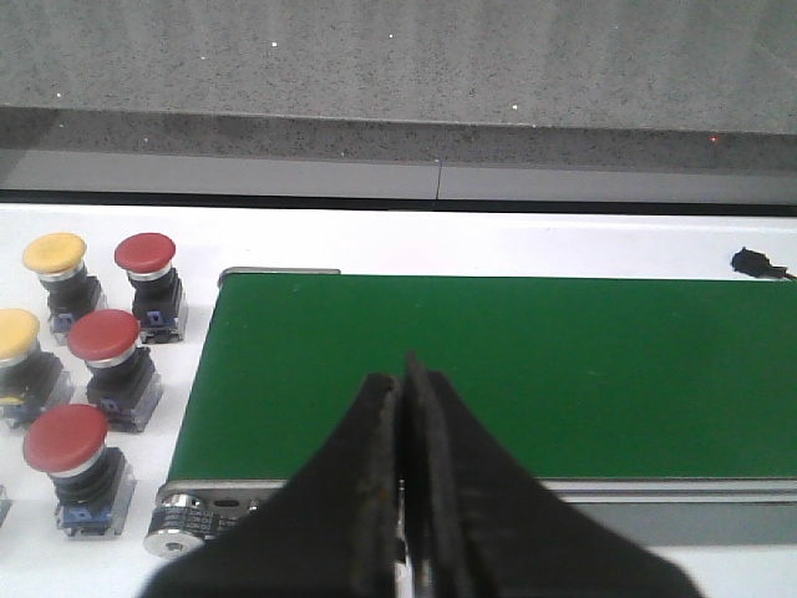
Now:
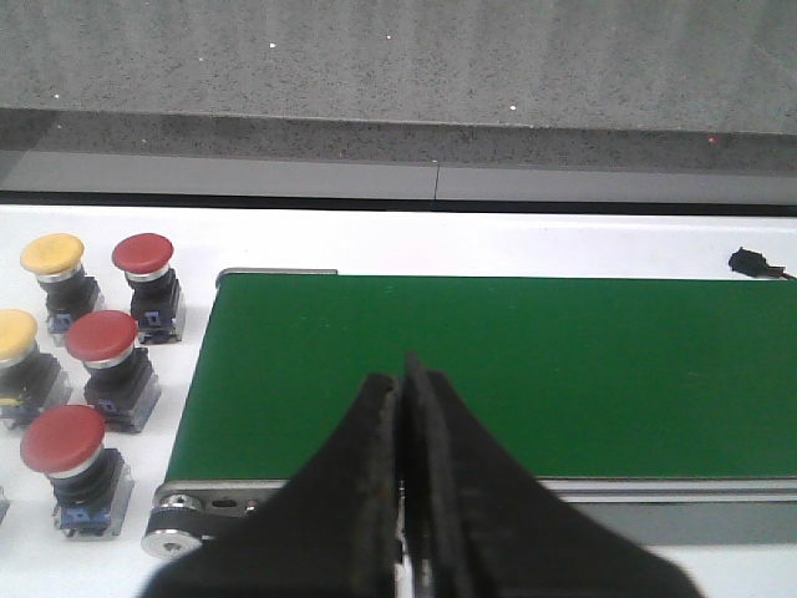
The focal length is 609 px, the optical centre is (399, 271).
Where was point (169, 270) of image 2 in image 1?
[171, 270]
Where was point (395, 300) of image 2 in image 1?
[397, 300]
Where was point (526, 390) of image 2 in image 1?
[528, 390]
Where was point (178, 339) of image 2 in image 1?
[180, 338]
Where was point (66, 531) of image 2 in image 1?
[68, 530]
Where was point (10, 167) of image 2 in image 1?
[12, 166]
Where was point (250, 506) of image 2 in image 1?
[253, 506]
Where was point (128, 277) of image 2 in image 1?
[130, 276]
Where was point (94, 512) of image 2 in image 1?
[96, 512]
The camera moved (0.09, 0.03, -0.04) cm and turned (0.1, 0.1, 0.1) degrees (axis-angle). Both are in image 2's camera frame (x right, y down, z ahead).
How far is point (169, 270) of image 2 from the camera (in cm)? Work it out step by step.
Same point in image 1: (171, 270)
Lens distortion: small
With the camera's turn undone = (171, 270) rotated by (-0.1, -0.1, -0.1) degrees = (170, 271)
Disparity in x = 170 − 169 = 1 px, too small to triangulate
Depth ≈ 43.1 cm
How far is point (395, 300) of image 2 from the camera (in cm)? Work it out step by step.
Same point in image 1: (397, 300)
Lens distortion: small
With the camera's turn undone = (397, 300) rotated by (-0.1, -0.1, -0.1) degrees = (396, 301)
Disparity in x = 396 − 395 = 1 px, too small to triangulate
Depth ≈ 39.5 cm
